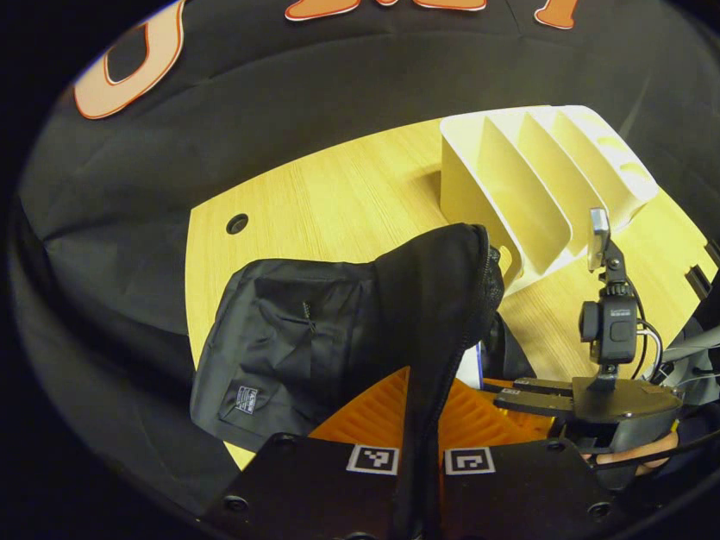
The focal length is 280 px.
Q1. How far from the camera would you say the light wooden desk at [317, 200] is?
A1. 55.4 centimeters

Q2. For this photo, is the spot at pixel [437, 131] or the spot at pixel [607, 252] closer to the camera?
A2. The spot at pixel [607, 252]

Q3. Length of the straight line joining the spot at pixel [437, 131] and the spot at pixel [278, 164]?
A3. 41.3 centimeters

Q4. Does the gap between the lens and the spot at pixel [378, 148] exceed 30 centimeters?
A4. Yes

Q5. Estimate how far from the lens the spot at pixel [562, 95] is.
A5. 45.3 centimeters

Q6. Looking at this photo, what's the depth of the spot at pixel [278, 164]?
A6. 63.0 centimeters

